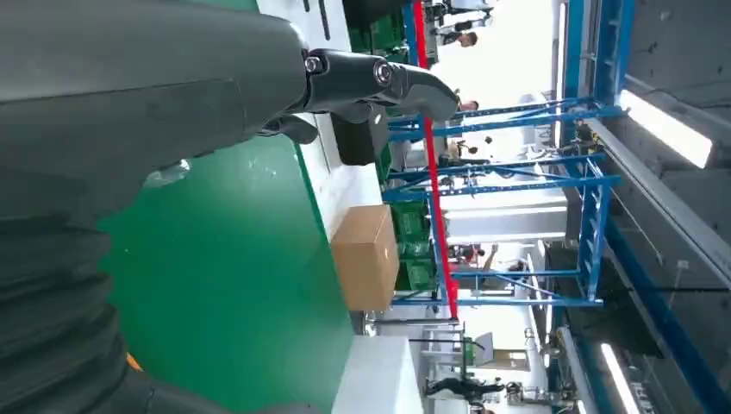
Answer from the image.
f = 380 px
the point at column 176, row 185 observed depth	1.5 feet
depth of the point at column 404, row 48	7.3 feet
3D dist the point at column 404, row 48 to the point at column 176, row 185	6.7 feet
